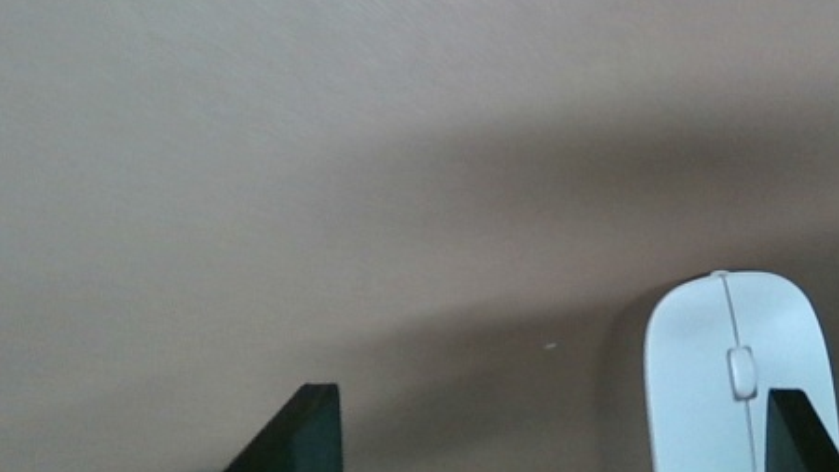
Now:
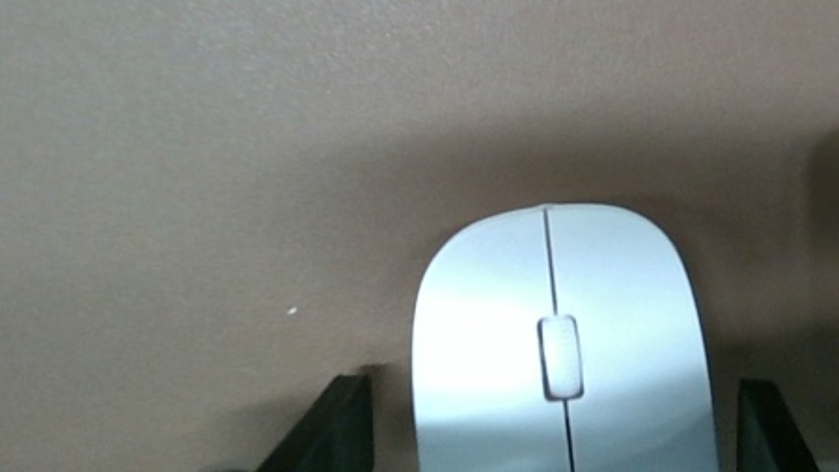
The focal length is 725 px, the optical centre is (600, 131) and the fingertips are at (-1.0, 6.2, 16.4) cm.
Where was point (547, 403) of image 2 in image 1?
[735, 402]
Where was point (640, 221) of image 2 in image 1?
[785, 282]
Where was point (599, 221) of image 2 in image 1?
[759, 283]
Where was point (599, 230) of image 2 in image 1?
[759, 289]
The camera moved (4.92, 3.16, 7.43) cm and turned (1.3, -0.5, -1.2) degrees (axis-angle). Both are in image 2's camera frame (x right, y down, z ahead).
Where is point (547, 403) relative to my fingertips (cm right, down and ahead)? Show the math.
In image 1: (735, 402)
Lens distortion: small
With the camera's turn undone = (735, 402) rotated by (-1.3, 0.5, 1.2) degrees = (737, 424)
Disparity in x = 737 - 547 = 190 px
Pixels from centre = 737 - 600 = 137 px
Depth = (focal length * move right - pixels from centre * move ahead) / disparity = (725 * 4.92 - 137 * 7.43) / 190 = (3567 - 1017.91) / 190 = 2549.09 / 190 = 13.4 cm
Right of the camera = (x - centre x) * depth / focal length = (547 - 600) * 13.4 / 725 = -1.0 cm
Down from the camera = (y - centre y) * depth / focal length = (403 - 131) * 13.4 / 725 = 5.0 cm
Offset = (right, down, depth) - fingertips = (-1.0, 5.0, 13.4) - (-1.0, 6.2, 16.4) = (0.0, -1.2, -3.0) cm
If I closed now, would that point be between the fingertips? maybe
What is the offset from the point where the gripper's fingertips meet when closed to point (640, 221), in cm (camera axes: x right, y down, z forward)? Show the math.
In image 1: (785, 282)
Lens distortion: small
With the camera's turn undone = (785, 282) rotated by (-1.3, 0.5, 1.2) degrees = (789, 304)
Disparity in x = 789 - 640 = 149 px
Pixels from centre = 789 - 600 = 189 px
Depth = (focal length * move right - pixels from centre * move ahead) / disparity = (725 * 4.92 - 189 * 7.43) / 149 = (3567 - 1404.27) / 149 = 2162.73 / 149 = 14.5 cm
Right of the camera = (x - centre x) * depth / focal length = (640 - 600) * 14.5 / 725 = 0.8 cm
Down from the camera = (y - centre y) * depth / focal length = (221 - 131) * 14.5 / 725 = 1.8 cm
Offset = (right, down, depth) - fingertips = (0.8, 1.8, 14.5) - (-1.0, 6.2, 16.4) = (1.8, -4.4, -1.9) cm
If I closed now, would that point be between the fingertips? no
